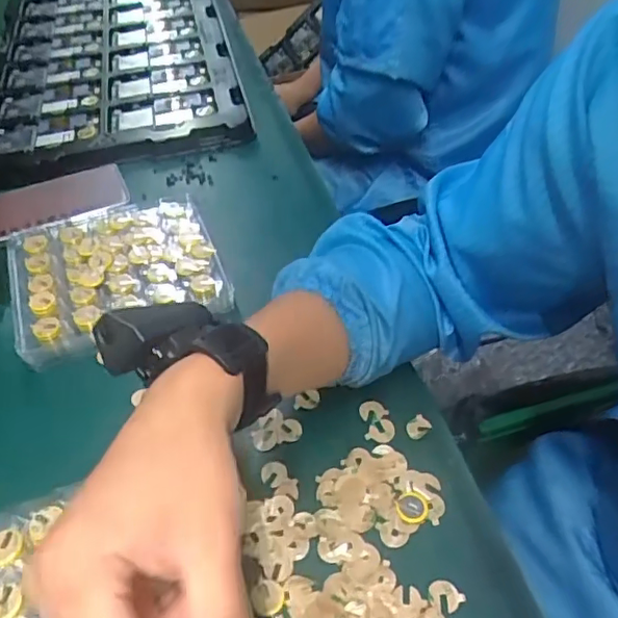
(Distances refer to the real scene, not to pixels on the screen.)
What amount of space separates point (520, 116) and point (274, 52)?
123.2 centimetres

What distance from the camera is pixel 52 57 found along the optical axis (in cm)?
83.3

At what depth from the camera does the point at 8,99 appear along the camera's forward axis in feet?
2.486

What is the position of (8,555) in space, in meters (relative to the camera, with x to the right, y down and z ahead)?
(-0.172, 0.141, 0.335)

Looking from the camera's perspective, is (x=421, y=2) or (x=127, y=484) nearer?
(x=127, y=484)

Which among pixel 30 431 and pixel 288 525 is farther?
pixel 30 431

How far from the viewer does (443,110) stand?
2.418ft

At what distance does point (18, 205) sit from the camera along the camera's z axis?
609 mm

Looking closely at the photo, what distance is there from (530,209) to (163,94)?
1.840 feet

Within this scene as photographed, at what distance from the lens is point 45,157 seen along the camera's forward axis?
653 millimetres

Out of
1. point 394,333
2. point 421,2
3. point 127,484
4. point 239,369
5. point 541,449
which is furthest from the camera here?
point 421,2

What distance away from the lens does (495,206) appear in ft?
1.184

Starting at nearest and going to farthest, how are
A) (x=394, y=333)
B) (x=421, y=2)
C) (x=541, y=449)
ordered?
1. (x=394, y=333)
2. (x=541, y=449)
3. (x=421, y=2)

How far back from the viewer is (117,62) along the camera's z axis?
817mm

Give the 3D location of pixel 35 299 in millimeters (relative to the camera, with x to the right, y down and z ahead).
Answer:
(-221, -8, 473)

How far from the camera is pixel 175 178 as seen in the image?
63.9 cm

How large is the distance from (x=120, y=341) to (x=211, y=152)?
1.284 feet

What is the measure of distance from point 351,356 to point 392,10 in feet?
1.363

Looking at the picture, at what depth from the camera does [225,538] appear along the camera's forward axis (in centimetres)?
24.2

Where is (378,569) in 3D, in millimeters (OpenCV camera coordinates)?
(42, 157, 353)

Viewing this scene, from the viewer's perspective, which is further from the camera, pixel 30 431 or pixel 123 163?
pixel 123 163

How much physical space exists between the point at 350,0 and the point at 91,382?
496mm

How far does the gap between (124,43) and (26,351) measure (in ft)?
1.910
